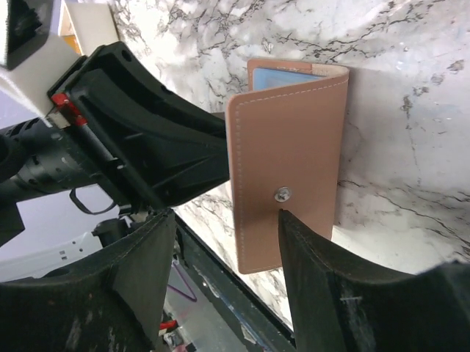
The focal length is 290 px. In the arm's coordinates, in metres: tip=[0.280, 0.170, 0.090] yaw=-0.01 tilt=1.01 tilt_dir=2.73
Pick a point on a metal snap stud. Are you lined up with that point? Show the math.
Metal snap stud: pixel (283, 195)
Spot straight below the gripper: (326, 173)
Error right in the picture ≈ 0.016 m (as if seen from straight overhead; perspective puts the point's pixel left of the landing spot)
Error up in the picture ≈ 0.012 m (as if seen from straight overhead; perspective puts the point's pixel below the landing spot)
Picture right, in the arm's axes = (cos(yaw), sin(yaw)) = (cos(-0.01), sin(-0.01)) = (1.000, -0.010)
Picture up, in the arm's axes = (-sin(yaw), cos(yaw)) = (0.010, 1.000)
Move = error right · picture right + error up · picture up = 0.016 · (1.000, -0.010) + 0.012 · (0.010, 1.000) = (0.016, 0.012) m
New position = tip + move = (0.280, 0.170) + (0.016, 0.012) = (0.296, 0.182) m
Length of the move = √(0.016² + 0.012²) = 0.02000 m
Lined up (within 0.02 m)? 0.02000 ≥ 0.02, so no
